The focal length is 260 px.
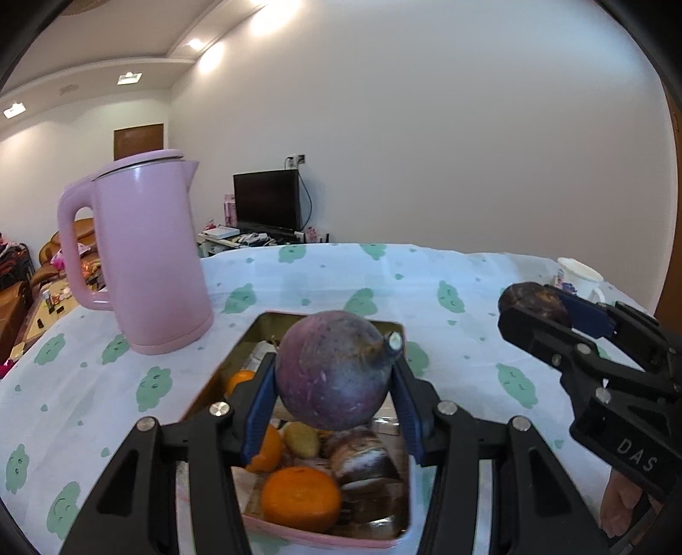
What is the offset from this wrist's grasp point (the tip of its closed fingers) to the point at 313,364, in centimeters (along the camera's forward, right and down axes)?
(-4.3, -0.7, -1.0)

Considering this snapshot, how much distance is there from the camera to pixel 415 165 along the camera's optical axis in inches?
49.16

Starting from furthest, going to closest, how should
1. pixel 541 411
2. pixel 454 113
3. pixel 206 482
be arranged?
1. pixel 454 113
2. pixel 541 411
3. pixel 206 482

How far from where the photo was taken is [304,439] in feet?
0.510

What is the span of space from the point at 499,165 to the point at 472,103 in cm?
35.6

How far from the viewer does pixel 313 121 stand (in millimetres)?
1506

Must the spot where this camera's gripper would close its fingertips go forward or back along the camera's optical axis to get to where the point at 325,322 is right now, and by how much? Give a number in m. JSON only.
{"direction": "back", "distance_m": 0.032}

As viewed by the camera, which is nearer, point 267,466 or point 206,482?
point 206,482

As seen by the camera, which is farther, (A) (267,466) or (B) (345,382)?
(A) (267,466)

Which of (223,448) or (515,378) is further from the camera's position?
(515,378)

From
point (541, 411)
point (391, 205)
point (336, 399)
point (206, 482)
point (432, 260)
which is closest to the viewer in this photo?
point (206, 482)

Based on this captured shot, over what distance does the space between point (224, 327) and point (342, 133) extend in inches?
60.46

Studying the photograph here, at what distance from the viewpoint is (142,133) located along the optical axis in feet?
8.563

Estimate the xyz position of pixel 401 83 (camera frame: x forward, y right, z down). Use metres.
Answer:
(1.080, 0.377, -1.169)

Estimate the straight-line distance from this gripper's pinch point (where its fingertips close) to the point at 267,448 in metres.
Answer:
0.079

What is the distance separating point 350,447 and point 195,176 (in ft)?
11.199

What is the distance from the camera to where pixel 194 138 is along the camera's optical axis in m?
2.455

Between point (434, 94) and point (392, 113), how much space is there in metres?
0.273

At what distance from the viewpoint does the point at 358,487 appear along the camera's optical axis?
12.5 cm

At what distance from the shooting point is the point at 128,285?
0.222 metres

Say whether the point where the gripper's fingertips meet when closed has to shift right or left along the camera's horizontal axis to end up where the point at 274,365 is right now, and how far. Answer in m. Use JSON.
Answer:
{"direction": "left", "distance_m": 0.025}

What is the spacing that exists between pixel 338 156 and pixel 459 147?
765 millimetres

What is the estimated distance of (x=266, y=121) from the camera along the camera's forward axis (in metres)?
1.741

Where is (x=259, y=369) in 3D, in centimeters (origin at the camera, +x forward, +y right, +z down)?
(9.9, -3.0, 3.1)

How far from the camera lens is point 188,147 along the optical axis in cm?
259.9

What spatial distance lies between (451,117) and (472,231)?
0.621 metres

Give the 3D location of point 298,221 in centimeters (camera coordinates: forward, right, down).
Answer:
(173.3, -25.0, -48.5)
